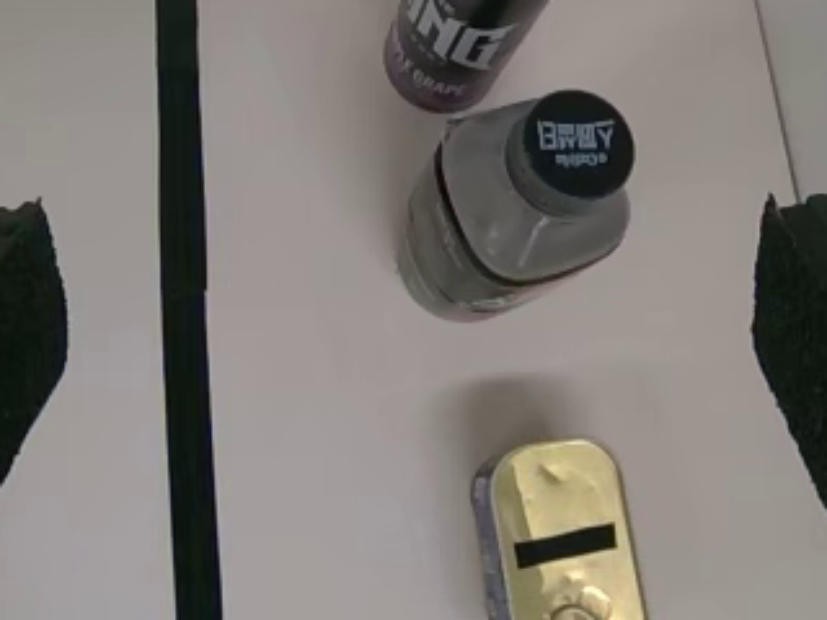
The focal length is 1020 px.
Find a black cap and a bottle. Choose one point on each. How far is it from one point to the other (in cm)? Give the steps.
Black cap: at (575, 138), depth ≈ 33.0 cm
Bottle: at (518, 205), depth ≈ 34.3 cm
Gap in the image plane ≈ 2.9 cm
Depth gap = 34.3 - 33.0 = 1.3 cm
Distance = √(gap in the image plane² + depth gap²) = √(2.9² + 1.3²) = 3.2 cm
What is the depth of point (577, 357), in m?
0.479
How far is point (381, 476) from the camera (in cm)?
44.0
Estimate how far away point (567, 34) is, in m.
0.532
